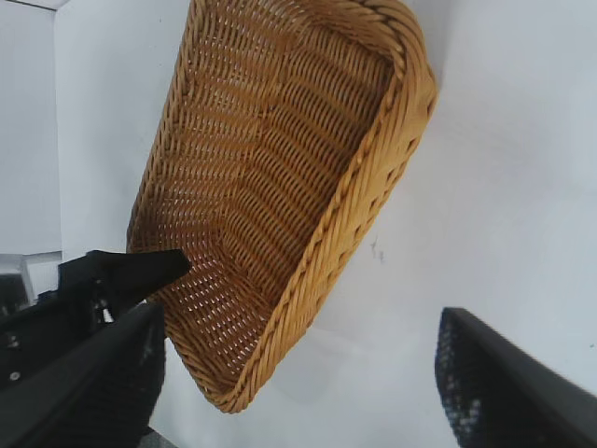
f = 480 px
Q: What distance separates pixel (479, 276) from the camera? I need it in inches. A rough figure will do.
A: 11 inches
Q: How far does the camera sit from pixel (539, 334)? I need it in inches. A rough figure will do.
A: 10 inches
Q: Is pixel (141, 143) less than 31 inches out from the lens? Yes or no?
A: yes
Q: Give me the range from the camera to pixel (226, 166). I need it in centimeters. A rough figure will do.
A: 41 centimeters
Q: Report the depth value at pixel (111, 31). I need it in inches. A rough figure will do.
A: 23 inches
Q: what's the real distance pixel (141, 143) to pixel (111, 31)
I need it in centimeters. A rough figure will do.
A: 16 centimeters
